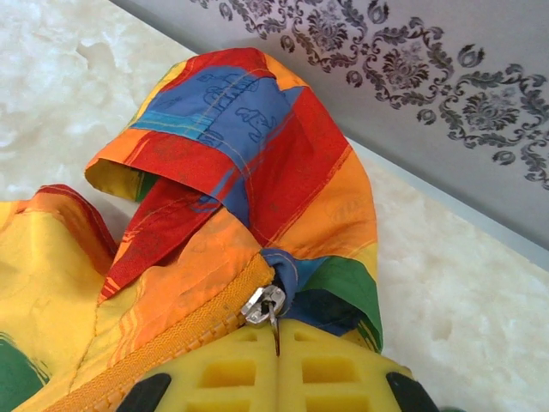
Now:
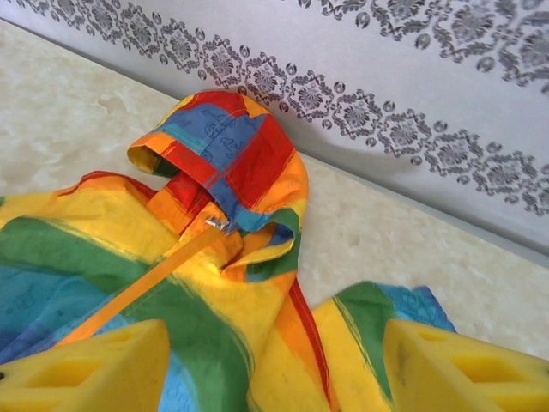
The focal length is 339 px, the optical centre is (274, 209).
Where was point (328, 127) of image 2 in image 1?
[428, 121]
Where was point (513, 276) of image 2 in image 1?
out of view
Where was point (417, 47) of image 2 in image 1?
out of view
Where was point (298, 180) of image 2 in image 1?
[361, 222]
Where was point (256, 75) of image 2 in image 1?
[311, 19]
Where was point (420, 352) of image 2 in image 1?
on the gripper
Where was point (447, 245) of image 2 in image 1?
out of view
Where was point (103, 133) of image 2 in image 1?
[76, 102]
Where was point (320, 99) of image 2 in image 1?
[423, 74]
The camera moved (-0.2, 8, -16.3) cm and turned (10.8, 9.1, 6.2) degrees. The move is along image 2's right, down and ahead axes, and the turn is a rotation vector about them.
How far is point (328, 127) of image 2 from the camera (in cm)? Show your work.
Match in image 1: (428, 121)
Lens distortion: small
With the camera's turn undone = (428, 121) rotated by (-10.8, -9.1, -6.2) degrees = (357, 178)
Disparity in y = 178 - 127 = 51 px
Pixels from centre = 178 - 209 = -31 px
Depth = (focal length * move down - pixels from centre * move ahead) / disparity = (339 * 8 - (-31) * (-16.3)) / 51 = (2712 - 505.3) / 51 = 2206.7 / 51 = 43.3 cm
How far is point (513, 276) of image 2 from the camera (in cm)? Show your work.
Match in image 1: out of view, so can't triangulate
Depth by eye ≈ 39.4 cm
